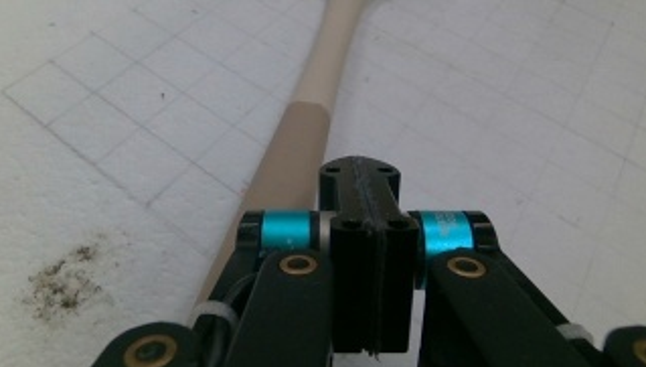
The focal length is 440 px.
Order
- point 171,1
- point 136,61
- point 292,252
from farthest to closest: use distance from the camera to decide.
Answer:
1. point 171,1
2. point 136,61
3. point 292,252

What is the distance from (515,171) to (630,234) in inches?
1.61

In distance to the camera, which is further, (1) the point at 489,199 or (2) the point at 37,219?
(1) the point at 489,199

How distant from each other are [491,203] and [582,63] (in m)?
0.092

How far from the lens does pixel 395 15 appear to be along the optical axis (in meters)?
0.193

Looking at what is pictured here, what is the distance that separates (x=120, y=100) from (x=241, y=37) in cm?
5.4

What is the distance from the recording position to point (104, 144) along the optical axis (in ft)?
0.462

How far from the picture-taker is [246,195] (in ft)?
0.432

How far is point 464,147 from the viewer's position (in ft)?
0.517

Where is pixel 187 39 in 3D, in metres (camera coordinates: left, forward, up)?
(0.054, 0.170, 0.057)

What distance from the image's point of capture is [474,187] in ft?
0.488

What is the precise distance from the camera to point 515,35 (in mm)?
195

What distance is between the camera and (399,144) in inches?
6.10

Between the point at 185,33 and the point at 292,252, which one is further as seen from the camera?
the point at 185,33

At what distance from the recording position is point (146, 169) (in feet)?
0.453

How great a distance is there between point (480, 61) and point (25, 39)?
180 millimetres

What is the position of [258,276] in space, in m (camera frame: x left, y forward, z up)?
(0.010, 0.064, -0.014)

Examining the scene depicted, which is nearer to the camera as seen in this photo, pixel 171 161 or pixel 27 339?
pixel 27 339

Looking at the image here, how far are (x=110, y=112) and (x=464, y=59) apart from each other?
5.45 inches

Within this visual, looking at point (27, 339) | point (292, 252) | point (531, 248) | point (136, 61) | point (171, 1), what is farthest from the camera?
point (171, 1)

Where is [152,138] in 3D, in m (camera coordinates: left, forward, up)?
(0.057, 0.144, 0.015)

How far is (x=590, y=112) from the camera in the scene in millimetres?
174

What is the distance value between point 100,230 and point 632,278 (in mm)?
161
